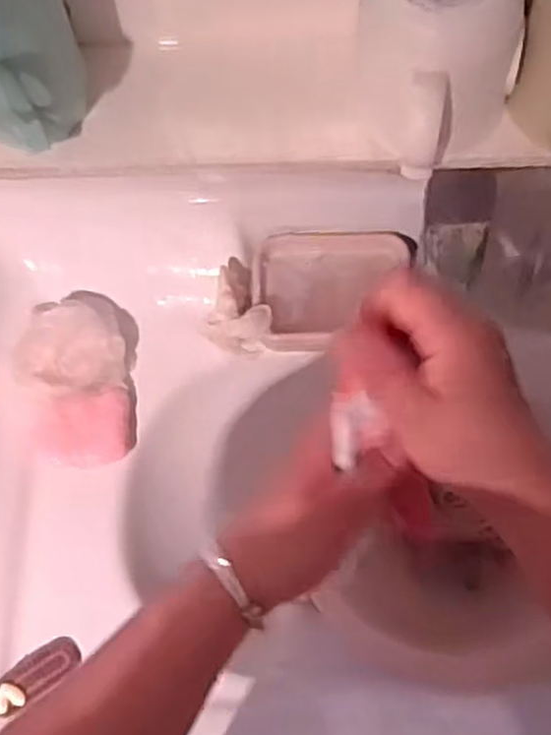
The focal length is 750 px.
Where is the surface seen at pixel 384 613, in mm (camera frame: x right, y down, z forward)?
(100, 226, 671)

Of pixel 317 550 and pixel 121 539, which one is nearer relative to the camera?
pixel 317 550

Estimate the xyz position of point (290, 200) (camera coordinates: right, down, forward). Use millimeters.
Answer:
(14, -136, 636)

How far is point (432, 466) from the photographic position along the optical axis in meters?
0.331

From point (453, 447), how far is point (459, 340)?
47mm

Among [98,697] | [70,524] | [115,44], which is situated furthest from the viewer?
[70,524]

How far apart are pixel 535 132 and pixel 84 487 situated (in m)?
0.427

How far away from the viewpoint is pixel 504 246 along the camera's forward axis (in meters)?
0.647

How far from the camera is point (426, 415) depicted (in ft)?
1.050

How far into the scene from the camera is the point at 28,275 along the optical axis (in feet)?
2.210

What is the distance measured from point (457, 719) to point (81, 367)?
0.404m

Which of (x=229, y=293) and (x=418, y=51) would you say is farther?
(x=229, y=293)

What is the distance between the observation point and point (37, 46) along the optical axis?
0.408 meters

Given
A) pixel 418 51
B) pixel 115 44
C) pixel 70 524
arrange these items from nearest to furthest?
pixel 418 51, pixel 115 44, pixel 70 524

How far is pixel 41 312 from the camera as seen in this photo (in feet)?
2.151

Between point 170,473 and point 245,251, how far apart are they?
0.201 m

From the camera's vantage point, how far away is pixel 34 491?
61.5cm

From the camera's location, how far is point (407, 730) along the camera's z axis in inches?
21.15

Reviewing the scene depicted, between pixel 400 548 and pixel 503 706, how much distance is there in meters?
0.161

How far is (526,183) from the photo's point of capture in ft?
2.021

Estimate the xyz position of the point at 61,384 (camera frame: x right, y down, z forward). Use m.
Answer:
(-0.172, 0.016, 0.622)

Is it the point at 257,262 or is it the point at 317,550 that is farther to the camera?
the point at 257,262

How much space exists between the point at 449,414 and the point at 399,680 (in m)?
0.327
